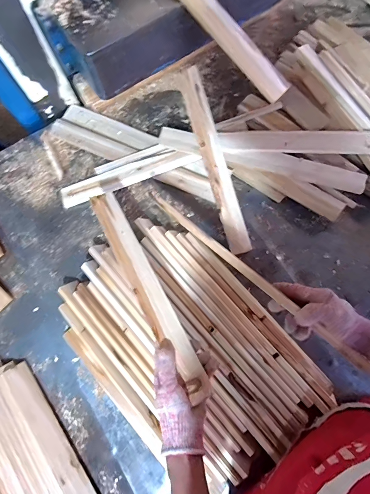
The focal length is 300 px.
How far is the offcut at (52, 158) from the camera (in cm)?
81.2
